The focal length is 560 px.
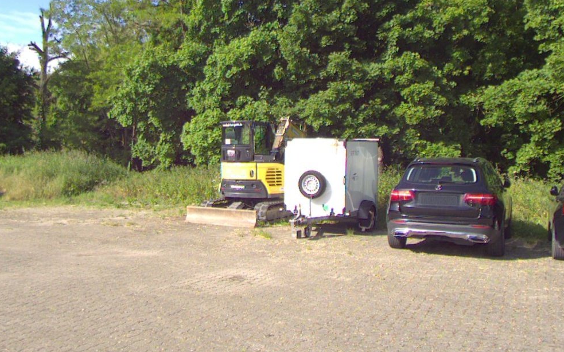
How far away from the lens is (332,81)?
73.2ft

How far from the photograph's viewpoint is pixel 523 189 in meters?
15.6

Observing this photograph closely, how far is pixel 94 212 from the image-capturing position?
1426 cm

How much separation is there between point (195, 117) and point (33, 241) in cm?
1618

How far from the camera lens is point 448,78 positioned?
932 inches

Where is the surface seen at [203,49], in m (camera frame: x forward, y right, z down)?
(28.55, -4.05, -6.23)

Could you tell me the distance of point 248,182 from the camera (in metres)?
14.4

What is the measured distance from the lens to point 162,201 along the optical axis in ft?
56.8

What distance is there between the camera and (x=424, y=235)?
11.9 metres

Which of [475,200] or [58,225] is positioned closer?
[475,200]

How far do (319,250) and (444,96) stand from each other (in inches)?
608

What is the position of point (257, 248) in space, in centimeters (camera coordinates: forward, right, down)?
(966, -44, 118)

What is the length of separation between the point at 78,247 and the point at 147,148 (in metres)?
20.0

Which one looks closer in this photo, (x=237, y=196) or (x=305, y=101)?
(x=237, y=196)

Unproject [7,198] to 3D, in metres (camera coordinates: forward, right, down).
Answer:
(17.23, -8.87, 0.73)

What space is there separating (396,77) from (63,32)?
66.0 ft

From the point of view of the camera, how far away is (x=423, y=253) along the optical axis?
9.70 meters

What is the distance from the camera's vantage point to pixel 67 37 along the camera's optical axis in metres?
32.6

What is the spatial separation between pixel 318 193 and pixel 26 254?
6.21 m

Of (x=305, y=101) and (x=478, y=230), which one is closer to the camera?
(x=478, y=230)

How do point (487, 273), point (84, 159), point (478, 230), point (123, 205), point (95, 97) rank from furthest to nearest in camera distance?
point (95, 97) → point (84, 159) → point (123, 205) → point (478, 230) → point (487, 273)

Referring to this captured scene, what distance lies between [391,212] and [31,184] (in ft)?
45.4

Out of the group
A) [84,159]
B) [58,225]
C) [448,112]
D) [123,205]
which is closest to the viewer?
[58,225]
